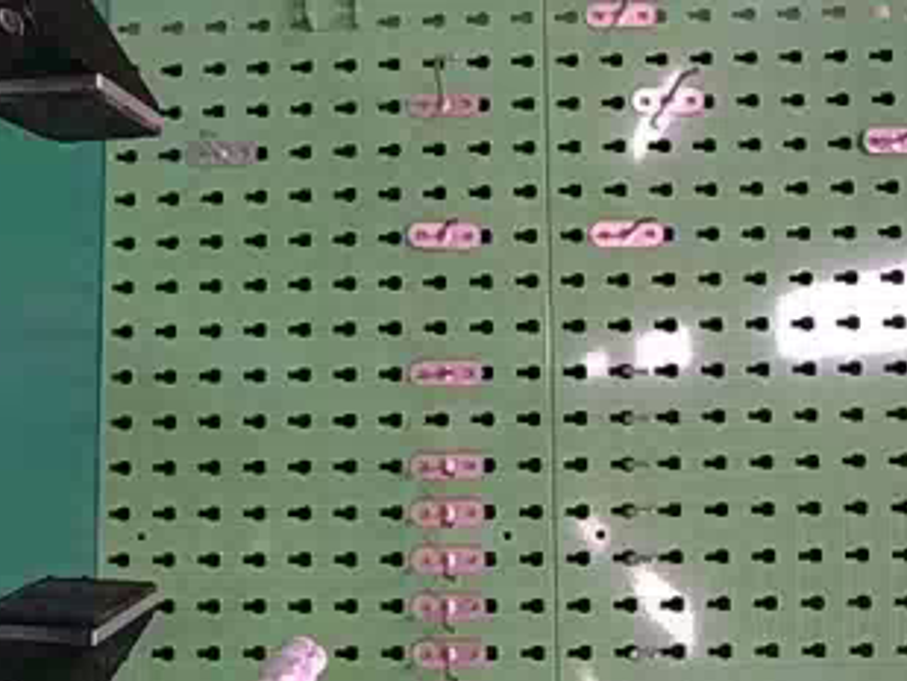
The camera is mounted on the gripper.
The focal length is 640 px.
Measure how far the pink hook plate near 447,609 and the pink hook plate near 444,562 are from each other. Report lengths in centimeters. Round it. 5cm
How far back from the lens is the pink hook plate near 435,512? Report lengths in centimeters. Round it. 68cm
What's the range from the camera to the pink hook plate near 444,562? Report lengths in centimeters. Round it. 68cm
